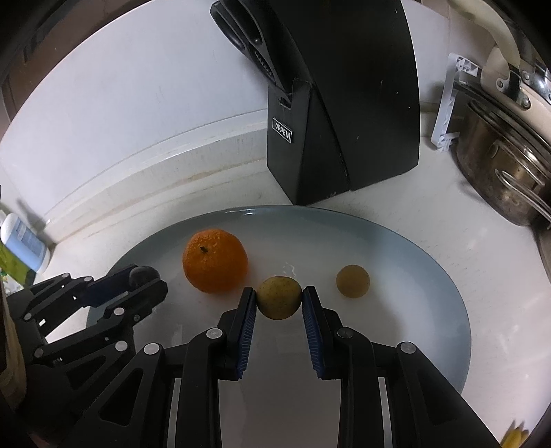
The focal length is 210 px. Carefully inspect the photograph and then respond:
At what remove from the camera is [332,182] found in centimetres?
18.7

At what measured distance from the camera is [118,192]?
0.230 m

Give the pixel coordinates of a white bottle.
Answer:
(24, 242)

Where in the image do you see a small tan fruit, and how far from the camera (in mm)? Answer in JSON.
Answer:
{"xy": [353, 281], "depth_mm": 134}

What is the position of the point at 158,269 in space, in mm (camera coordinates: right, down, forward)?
(-109, 30, 169)

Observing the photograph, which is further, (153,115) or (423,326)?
(153,115)

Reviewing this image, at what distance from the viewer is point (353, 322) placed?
0.131 metres

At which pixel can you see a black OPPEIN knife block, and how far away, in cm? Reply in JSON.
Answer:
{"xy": [341, 114], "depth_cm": 13.2}

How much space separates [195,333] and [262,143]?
0.718 feet

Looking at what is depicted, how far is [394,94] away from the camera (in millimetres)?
127

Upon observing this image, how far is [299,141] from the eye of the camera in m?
0.151

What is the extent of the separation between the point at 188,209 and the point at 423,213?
0.259 meters

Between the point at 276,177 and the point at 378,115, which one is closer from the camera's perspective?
the point at 378,115

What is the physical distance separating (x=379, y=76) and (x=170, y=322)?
0.250m

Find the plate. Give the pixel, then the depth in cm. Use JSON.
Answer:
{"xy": [448, 285], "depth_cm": 11.3}

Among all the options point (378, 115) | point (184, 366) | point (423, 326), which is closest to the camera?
point (184, 366)

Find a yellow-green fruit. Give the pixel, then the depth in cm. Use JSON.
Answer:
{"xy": [279, 296], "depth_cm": 11.3}

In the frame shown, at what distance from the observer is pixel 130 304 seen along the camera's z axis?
10.3 centimetres

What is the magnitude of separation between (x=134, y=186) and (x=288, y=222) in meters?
0.221

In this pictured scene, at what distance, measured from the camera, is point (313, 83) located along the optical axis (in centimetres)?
10.8

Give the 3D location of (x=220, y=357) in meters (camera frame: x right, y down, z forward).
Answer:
(-0.022, 0.045, 0.069)

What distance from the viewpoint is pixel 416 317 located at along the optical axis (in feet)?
0.397
